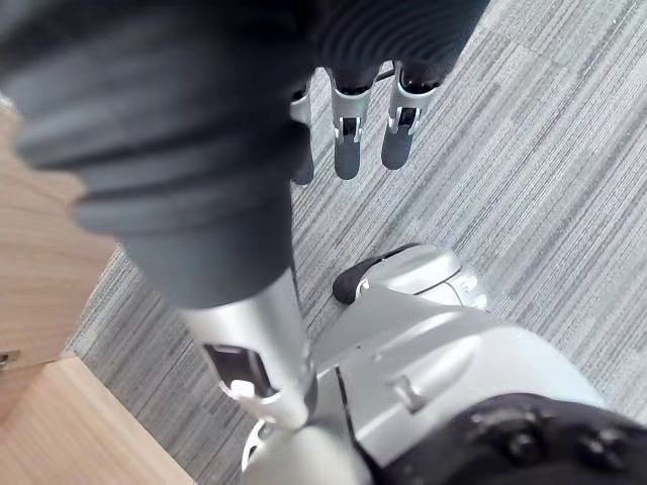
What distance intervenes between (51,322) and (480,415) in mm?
752

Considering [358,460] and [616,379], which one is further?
[616,379]

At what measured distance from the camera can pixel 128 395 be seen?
0.647m

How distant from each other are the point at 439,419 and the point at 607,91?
768 millimetres

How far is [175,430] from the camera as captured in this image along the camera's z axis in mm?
617

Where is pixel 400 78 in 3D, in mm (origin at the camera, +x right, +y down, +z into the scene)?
(34, -70, 122)

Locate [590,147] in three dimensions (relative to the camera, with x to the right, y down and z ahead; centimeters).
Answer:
(49.5, -19.3, 54.3)

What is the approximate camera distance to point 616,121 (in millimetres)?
539

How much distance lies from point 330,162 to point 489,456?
61.7 centimetres

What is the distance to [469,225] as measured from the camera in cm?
56.5

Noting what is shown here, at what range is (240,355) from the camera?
63 mm

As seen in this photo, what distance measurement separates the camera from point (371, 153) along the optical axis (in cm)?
61.3

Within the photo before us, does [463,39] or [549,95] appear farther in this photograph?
[549,95]

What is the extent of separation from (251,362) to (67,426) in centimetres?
76.8

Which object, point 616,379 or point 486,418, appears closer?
point 486,418

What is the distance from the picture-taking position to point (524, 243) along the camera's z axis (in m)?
0.545

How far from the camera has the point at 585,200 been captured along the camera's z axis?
53.5 centimetres

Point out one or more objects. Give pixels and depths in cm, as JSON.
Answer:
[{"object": "grey striped carpet", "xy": [546, 203], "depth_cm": 54.6}, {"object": "wooden panel", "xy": [47, 263], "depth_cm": 52.6}]
